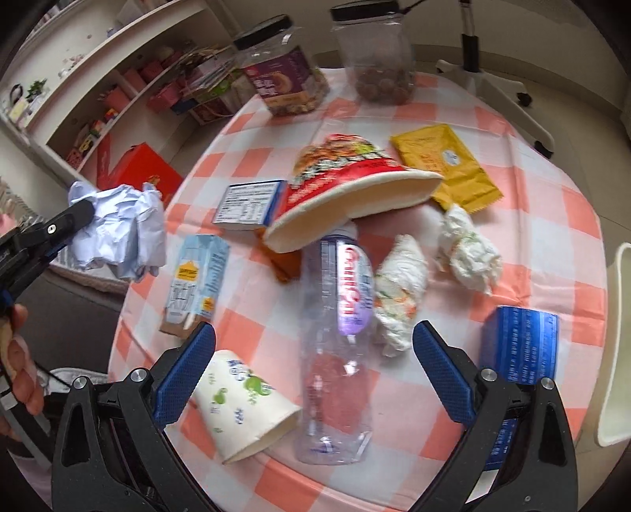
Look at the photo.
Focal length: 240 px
At what distance from the camera does the yellow packet located at 445,166 appear? No need to be exact. 21 cm
which is deeper the paper cup located at 244,405 or the milk carton located at 195,283 the milk carton
Depth to the red noodle bowl located at 346,192, please. No need to be exact. 16 cm
What distance separates pixel 515,193 from the milk carton located at 195,283? No need to be exact. 34 cm
Who's closer to the camera, pixel 152,344 or pixel 305,241? pixel 305,241
Which is farther away in this picture, pixel 515,193 or pixel 205,82? pixel 205,82
What's the depth of pixel 459,227 in this frame? No need to be exact. 15 cm
Between the red noodle bowl located at 346,192 and the paper cup located at 244,405, what's the distance? No need to be exact. 16 cm
